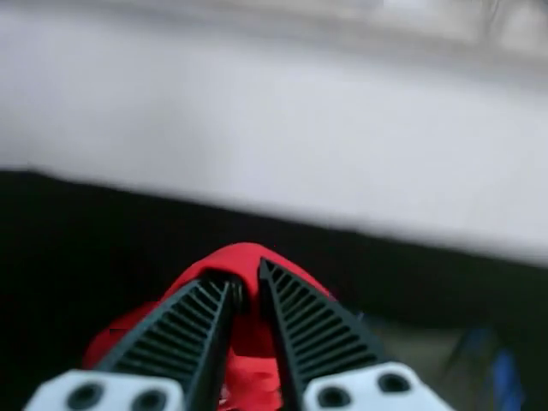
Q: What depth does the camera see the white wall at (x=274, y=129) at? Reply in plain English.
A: The camera is separated from the white wall at (x=274, y=129) by 466 mm.
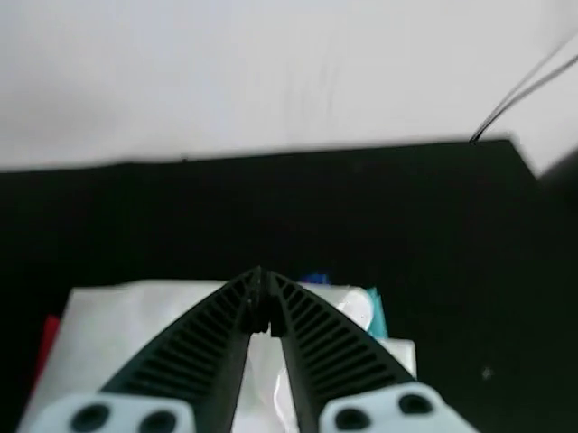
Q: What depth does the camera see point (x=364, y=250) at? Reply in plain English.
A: The camera is separated from point (x=364, y=250) by 336 mm.
